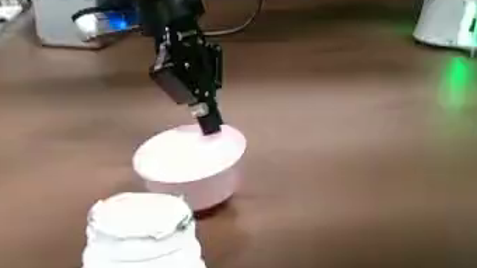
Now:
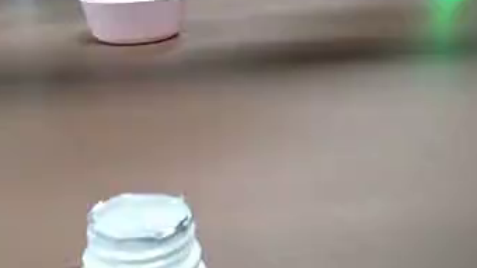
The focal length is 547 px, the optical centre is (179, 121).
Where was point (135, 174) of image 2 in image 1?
out of view
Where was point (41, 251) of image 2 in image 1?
out of view
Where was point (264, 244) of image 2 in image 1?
out of view
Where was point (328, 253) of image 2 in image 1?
out of view
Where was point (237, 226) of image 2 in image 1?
out of view
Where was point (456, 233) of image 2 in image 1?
out of view
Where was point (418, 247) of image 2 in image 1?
out of view
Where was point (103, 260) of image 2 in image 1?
moved
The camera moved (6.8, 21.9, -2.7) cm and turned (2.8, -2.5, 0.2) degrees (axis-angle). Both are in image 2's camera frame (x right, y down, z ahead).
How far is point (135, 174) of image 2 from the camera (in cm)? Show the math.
Same point in image 1: out of view, so can't triangulate
Depth by eye ≈ 28.9 cm
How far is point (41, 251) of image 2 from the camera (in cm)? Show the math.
Same point in image 1: out of view, so can't triangulate
Depth by eye ≈ 22.6 cm
